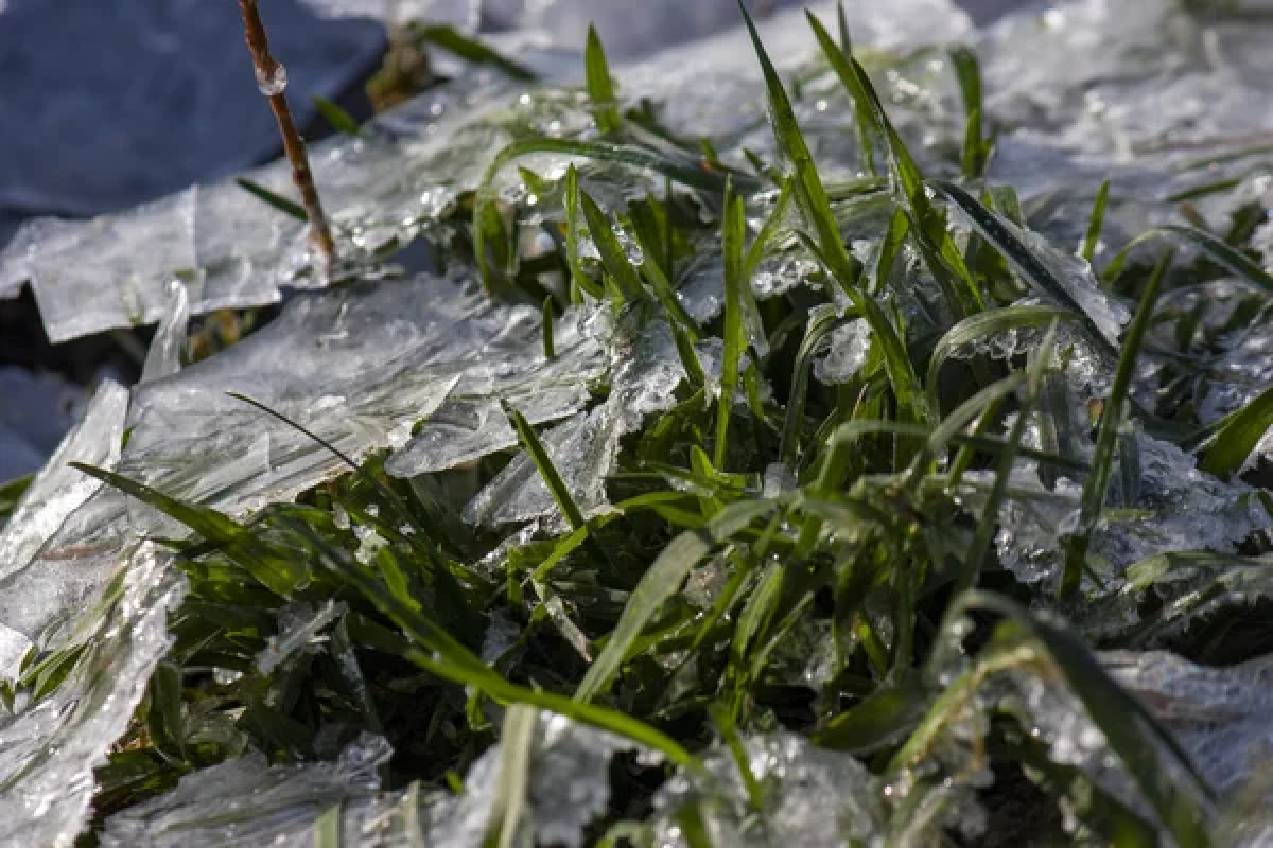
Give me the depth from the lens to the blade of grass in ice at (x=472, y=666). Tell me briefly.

It's 372 mm away.

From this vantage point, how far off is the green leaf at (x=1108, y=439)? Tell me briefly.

It's about 377 mm away.

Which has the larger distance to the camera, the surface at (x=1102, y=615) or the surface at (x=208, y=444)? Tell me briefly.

Looks like the surface at (x=208, y=444).

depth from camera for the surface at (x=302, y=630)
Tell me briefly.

397 mm, roughly.

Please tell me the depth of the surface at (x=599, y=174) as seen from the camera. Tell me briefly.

It's about 519 mm away.

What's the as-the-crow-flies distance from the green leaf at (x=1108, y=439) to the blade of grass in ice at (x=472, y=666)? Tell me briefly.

Around 128 mm.

